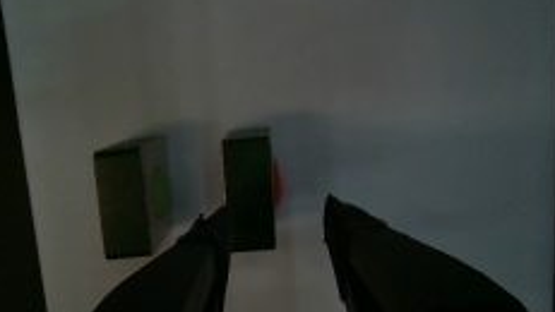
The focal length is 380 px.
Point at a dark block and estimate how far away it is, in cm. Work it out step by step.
Location: (248, 154)
Opposite edges: (228, 192), (273, 188)
Size in pixels = sqrt((273 - 228)^2 + (192 - 188)^2) = 45 px
Physical size ≈ 1.9 cm
Distance = focal length * physical size / size in pixels = 380 * 1.9 / 45 = 16.0 cm
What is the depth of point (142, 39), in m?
0.187
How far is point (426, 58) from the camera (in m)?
0.182
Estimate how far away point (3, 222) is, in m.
0.204
